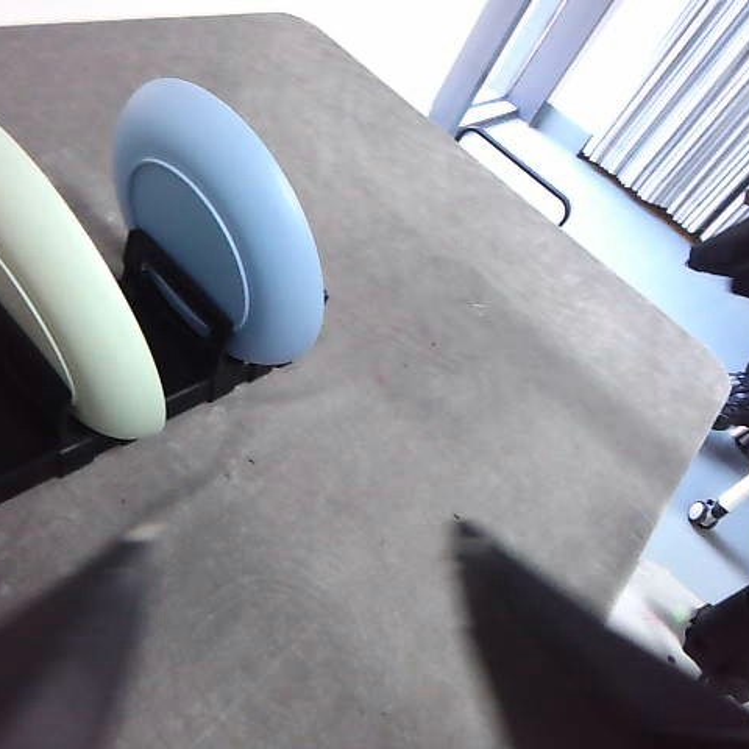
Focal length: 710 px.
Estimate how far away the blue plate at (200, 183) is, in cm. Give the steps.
Physical size ≈ 17.8 cm
Edges: (129, 100), (316, 336)
Apparent size = sqrt((316 - 129)^2 + (336 - 100)^2) = 301 px
Depth = focal length * physical size / apparent size = 710 * 17.8 / 301 = 42.0 cm
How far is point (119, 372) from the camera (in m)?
0.34
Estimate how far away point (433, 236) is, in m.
0.81
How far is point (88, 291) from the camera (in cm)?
31.1
